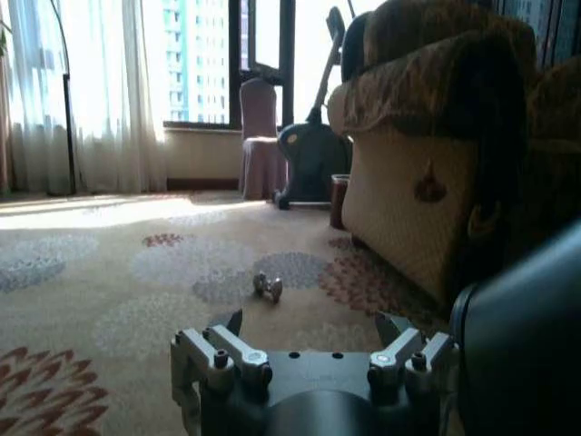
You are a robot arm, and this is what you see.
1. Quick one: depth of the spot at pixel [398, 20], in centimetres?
The distance from the camera to the spot at pixel [398, 20] is 132.2 cm.
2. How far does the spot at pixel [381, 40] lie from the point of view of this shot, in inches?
Along the camera's viewing axis, the spot at pixel [381, 40] is 52.0 in out.
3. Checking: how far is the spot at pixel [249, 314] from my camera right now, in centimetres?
The z-distance from the camera to the spot at pixel [249, 314] is 94.2 cm.
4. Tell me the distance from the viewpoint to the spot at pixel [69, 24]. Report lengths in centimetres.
From the viewpoint of this photo, the spot at pixel [69, 24] is 262.6 cm away.
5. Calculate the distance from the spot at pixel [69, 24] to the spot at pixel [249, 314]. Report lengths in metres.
The distance from the spot at pixel [69, 24] to the spot at pixel [249, 314] is 2.938 m.
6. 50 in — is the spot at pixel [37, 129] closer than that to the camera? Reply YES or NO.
NO
